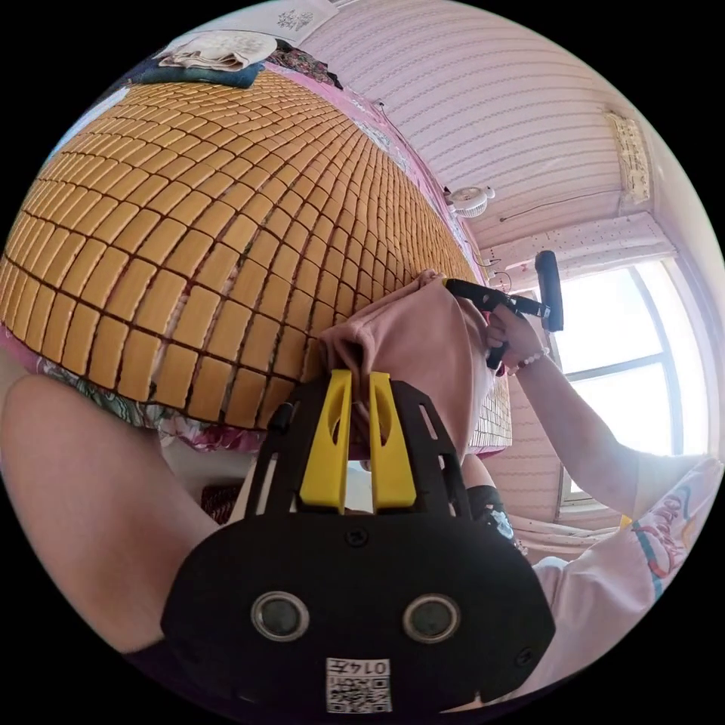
Estimate the camera's range to the spot at [227, 242]. In m, please. Answer: approx. 0.123 metres
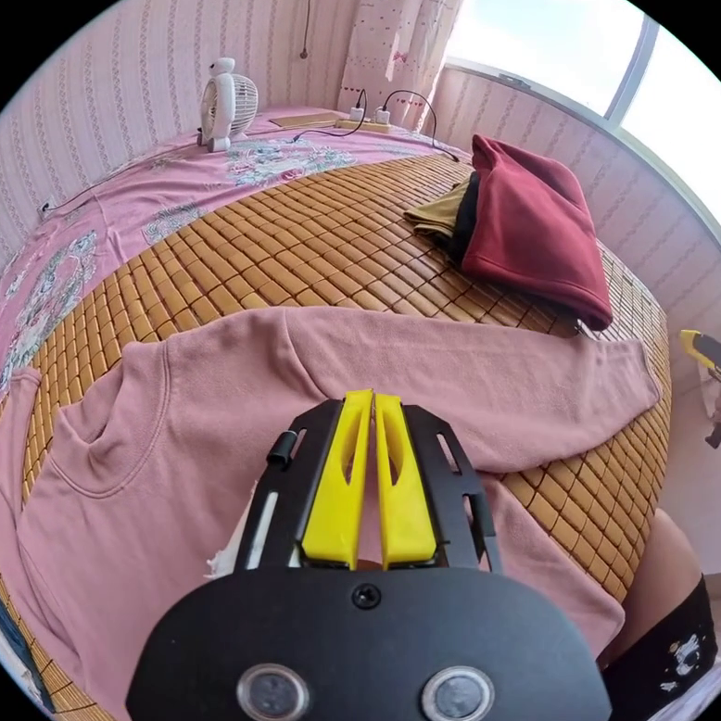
Estimate the camera's range to the spot at [484, 445]. In m, please. Answer: approx. 0.208 metres
